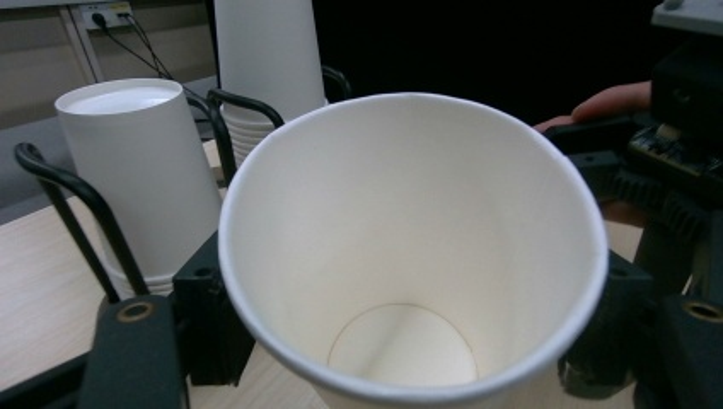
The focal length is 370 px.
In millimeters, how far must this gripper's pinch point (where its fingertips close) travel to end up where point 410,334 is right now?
41

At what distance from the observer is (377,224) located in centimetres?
10.1

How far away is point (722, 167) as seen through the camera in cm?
13.7

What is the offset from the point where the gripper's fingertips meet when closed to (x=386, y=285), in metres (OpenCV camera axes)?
(-0.001, 0.020, 0.011)

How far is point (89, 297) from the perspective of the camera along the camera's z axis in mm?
254

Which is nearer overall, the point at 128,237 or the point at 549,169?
the point at 549,169

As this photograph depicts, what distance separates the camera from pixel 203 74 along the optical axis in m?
1.706

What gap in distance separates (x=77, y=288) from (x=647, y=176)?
0.346 metres

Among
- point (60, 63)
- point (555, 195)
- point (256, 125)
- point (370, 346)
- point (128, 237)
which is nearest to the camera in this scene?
point (555, 195)

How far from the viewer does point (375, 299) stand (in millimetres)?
130

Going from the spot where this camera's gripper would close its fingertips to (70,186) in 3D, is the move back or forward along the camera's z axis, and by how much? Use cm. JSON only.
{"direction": "forward", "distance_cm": 3.0}

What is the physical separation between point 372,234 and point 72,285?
0.267 m

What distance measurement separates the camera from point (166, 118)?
0.171m

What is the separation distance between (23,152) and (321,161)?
6.01 inches

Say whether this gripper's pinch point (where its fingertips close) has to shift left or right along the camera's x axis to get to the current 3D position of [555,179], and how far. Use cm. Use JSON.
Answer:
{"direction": "right", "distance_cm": 2.7}

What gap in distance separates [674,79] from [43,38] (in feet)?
5.440

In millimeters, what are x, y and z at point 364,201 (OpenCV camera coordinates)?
(1, -1, 96)

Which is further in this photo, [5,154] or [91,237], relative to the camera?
[5,154]

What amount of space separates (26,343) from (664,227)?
0.350 meters

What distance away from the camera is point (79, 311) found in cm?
24.4

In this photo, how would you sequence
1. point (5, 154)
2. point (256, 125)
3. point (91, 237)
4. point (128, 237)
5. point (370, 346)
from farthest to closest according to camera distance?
point (5, 154)
point (91, 237)
point (256, 125)
point (128, 237)
point (370, 346)

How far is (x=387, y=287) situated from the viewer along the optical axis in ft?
0.415

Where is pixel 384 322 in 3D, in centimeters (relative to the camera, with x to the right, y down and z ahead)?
(0.8, 4.2, 13.3)

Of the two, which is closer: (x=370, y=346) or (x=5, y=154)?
(x=370, y=346)

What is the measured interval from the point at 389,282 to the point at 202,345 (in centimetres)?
6.5

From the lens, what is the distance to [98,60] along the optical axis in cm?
135.4

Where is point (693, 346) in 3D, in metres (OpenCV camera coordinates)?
(0.048, 0.021, 0.053)
